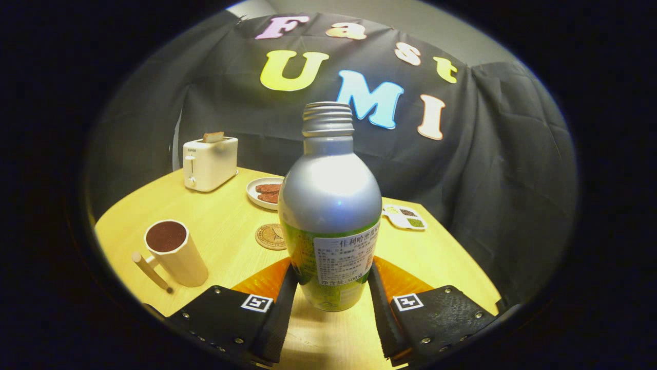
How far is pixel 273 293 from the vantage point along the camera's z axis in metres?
0.080

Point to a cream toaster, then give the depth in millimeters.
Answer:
(210, 163), 406 millimeters

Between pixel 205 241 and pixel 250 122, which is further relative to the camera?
pixel 250 122

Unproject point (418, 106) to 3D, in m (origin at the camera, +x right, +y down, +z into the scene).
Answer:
(0.418, -0.484, 0.649)

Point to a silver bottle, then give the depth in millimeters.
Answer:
(329, 206), 76 millimeters

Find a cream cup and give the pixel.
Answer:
(174,252)

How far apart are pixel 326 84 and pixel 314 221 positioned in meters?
0.801

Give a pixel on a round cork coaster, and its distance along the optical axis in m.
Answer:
[270, 237], 0.330 m

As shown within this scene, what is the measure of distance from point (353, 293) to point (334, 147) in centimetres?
12.6

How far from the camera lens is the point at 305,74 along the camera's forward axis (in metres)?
0.600

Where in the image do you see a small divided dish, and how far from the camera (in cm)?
[405,216], 53.9 cm

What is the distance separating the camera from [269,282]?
3.65 inches

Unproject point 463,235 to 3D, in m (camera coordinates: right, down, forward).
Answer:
(0.623, 0.241, 0.600)

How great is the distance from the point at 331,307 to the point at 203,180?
0.517m

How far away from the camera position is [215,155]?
0.427 meters

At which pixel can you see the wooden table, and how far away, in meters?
(225, 216), 0.359 meters

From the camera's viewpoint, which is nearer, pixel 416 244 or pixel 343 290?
pixel 343 290

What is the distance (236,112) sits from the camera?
0.656 m

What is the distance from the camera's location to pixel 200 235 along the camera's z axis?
0.274m

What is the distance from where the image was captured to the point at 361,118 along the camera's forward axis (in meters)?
0.689

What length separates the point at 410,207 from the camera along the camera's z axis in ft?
2.134

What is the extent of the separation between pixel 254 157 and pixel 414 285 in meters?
0.849

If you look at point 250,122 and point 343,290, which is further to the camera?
point 250,122
